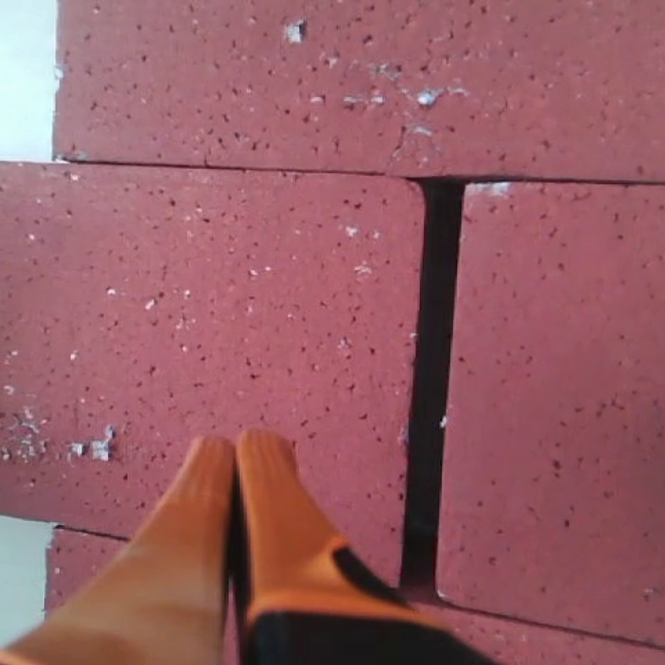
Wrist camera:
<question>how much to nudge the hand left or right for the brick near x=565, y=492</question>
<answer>About 8.8 centimetres right.</answer>
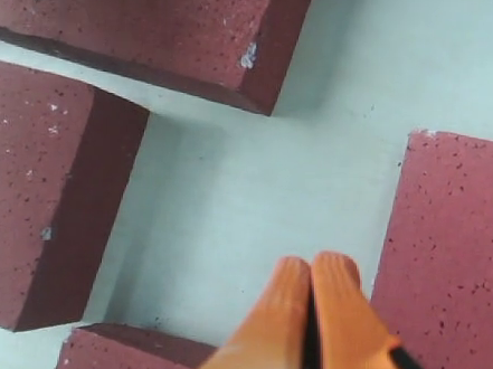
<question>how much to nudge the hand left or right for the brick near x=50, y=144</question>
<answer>About 12.6 centimetres left.</answer>
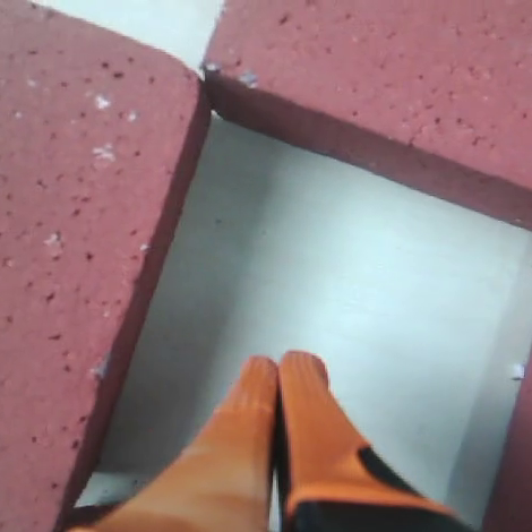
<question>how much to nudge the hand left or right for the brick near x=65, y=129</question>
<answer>About 4.9 centimetres left.</answer>
